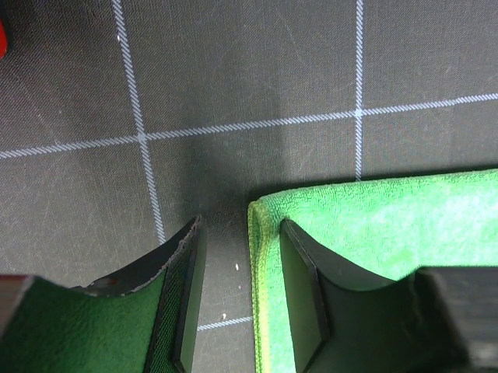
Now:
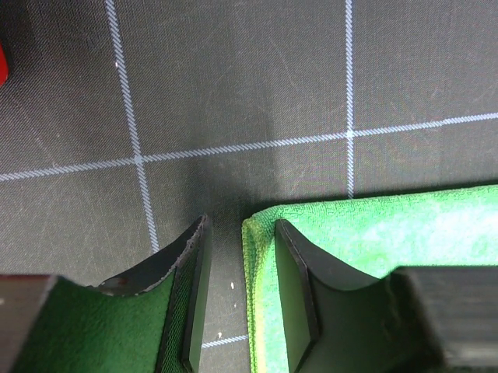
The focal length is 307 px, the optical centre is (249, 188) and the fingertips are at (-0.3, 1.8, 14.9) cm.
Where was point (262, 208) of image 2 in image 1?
[270, 192]
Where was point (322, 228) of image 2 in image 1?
[332, 211]
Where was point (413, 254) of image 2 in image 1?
[421, 238]
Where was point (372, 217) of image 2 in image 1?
[381, 199]
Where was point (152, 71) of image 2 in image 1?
[155, 45]
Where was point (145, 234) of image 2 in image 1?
[149, 214]
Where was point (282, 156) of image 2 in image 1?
[288, 135]
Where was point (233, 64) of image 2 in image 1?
[239, 38]
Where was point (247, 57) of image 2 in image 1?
[253, 31]
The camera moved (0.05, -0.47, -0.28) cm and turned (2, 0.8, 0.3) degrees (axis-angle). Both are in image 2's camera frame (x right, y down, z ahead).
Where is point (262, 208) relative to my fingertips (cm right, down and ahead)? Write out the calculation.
Same point in image 1: (270, 192)
Lens distortion: small
Corrected for the turn = (270, 192) rotated by (-2, -0.8, -0.3) degrees = (266, 203)
Parallax in y = 203 − 208 = -5 px, too small to triangulate
Estimated depth ≈ 15.6 cm
Right of the camera = (x − centre x) × depth ÷ focal length = (262 − 249) × 15.6 ÷ 307 = 0.7 cm
Down from the camera = (y − centre y) × depth ÷ focal length = (208 − 188) × 15.6 ÷ 307 = 1.0 cm
From the fingertips = (right, down, depth) − fingertips = (0.7, 1.0, 15.6) − (-0.3, 1.8, 14.9) = (1.0, -0.8, 0.7) cm
Would closing now pinch that exact spot? maybe
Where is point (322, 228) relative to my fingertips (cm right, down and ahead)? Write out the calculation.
Same point in image 1: (332, 211)
Lens distortion: small, but there's too little parallax to triangulate reliably
Estimated depth ≈ 15.4 cm
Right of the camera = (x − centre x) × depth ÷ focal length = (322 − 249) × 15.4 ÷ 307 = 3.7 cm
Down from the camera = (y − centre y) × depth ÷ focal length = (228 − 188) × 15.4 ÷ 307 = 2.0 cm
From the fingertips = (right, down, depth) − fingertips = (3.7, 2.0, 15.4) − (-0.3, 1.8, 14.9) = (4.0, 0.2, 0.5) cm
Would closing now pinch that exact spot? maybe
